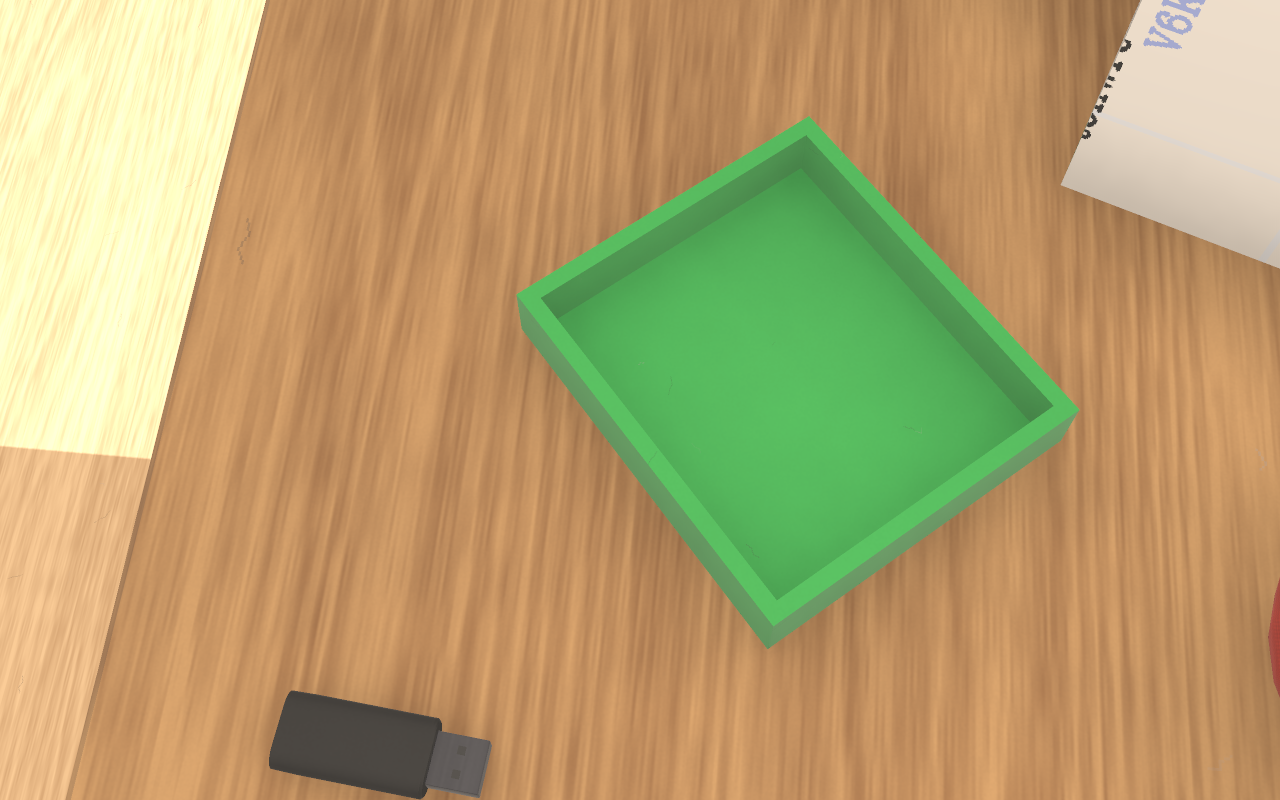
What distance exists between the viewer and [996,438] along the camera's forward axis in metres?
0.37

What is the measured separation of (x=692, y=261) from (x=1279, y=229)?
146 mm

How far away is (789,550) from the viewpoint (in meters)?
0.36

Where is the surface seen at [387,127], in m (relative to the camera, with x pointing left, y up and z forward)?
(0.068, 0.074, 0.415)

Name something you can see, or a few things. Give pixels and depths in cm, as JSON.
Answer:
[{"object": "USB stick", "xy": [375, 748], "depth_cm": 33.4}]

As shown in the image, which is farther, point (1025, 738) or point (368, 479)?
point (368, 479)

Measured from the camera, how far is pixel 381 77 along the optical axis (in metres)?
0.42

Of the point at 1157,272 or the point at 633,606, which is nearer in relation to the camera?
the point at 633,606

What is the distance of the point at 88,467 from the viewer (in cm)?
111.4

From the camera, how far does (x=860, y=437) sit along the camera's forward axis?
37.2 centimetres

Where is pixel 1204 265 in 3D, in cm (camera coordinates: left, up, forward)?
(-14.6, 3.5, 39.5)

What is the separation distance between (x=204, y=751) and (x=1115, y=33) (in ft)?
1.00

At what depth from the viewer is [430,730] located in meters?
0.34

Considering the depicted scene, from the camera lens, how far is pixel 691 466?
0.37m

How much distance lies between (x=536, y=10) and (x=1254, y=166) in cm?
19.5

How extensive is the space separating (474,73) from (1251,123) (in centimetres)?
20.1

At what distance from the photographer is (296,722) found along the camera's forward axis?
0.34 m

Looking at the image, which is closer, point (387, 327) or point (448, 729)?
point (448, 729)
